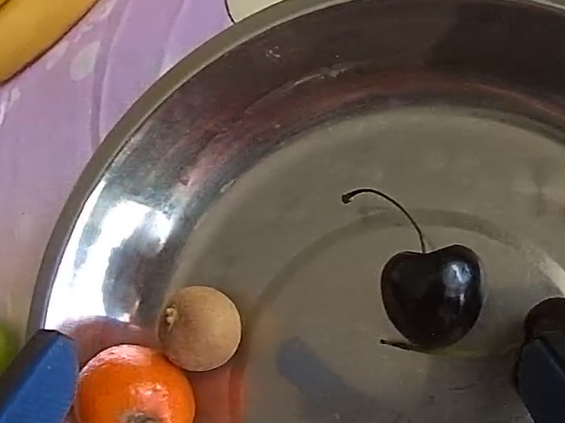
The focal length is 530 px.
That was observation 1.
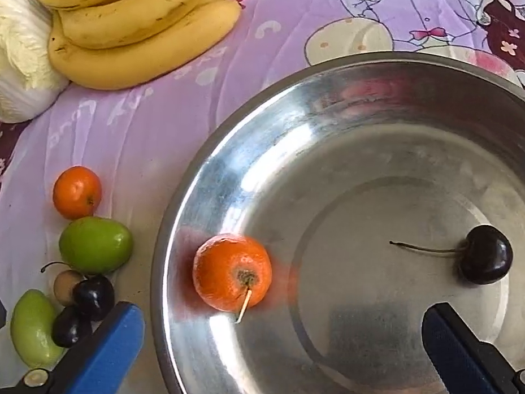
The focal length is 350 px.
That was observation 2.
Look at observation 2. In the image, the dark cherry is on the left.
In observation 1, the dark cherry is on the right.
